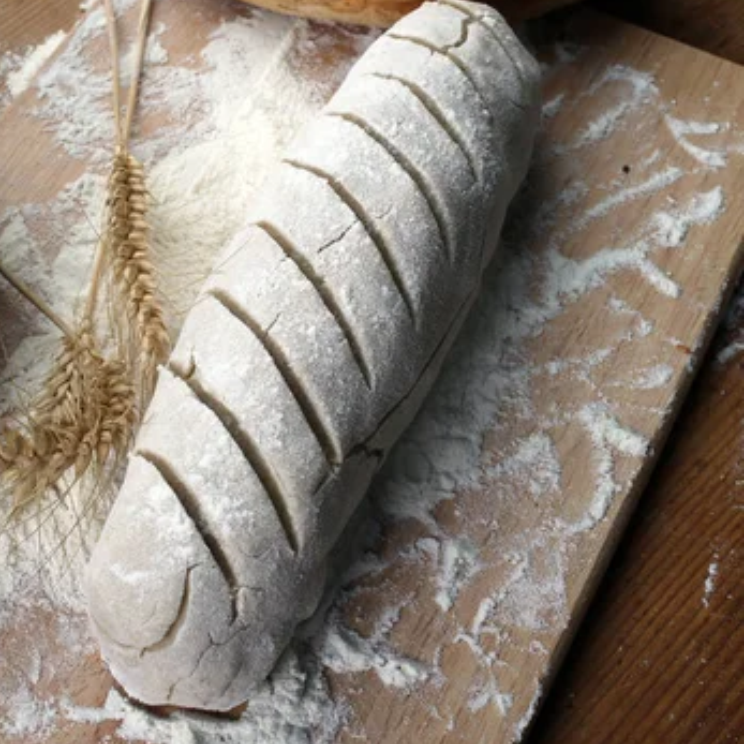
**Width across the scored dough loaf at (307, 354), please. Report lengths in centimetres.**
7.8 cm

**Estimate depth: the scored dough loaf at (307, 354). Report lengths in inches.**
25.1 in

